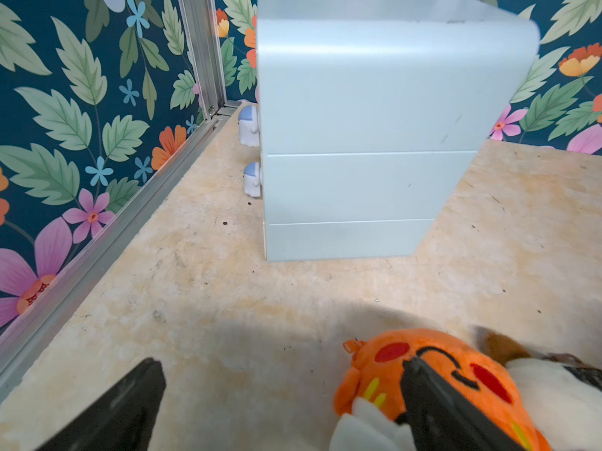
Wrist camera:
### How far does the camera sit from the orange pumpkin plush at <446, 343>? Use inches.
5.7 inches

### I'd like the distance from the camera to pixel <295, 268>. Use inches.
9.0 inches

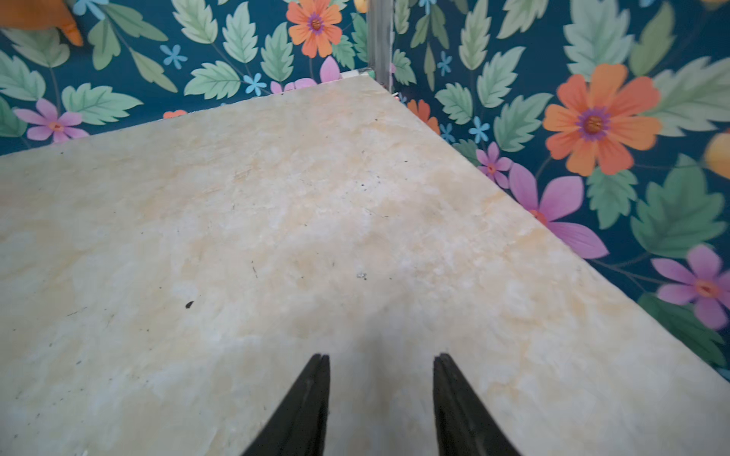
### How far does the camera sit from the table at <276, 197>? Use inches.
10.5 inches

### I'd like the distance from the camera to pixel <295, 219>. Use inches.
9.7 inches

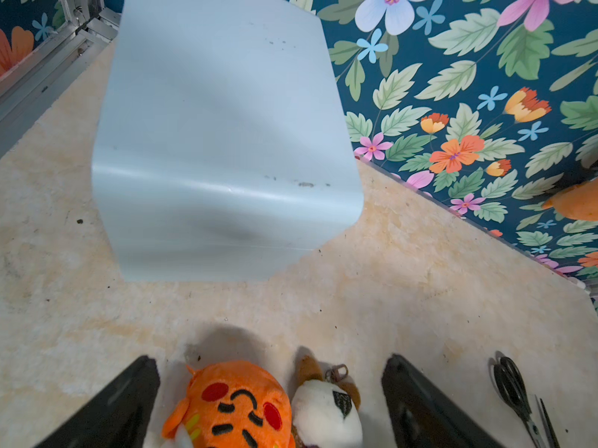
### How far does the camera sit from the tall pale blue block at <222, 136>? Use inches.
4.5 inches

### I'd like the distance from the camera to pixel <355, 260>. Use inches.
14.1 inches

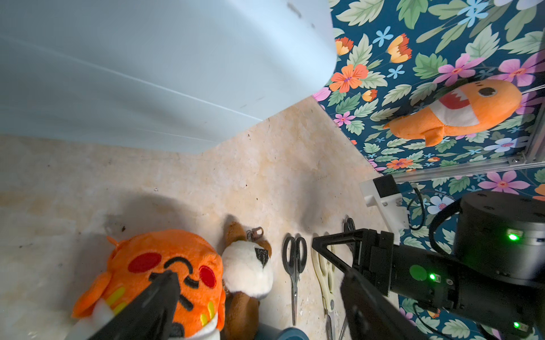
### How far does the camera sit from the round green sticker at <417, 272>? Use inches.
7.4 inches

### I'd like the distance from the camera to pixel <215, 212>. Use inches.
8.7 inches

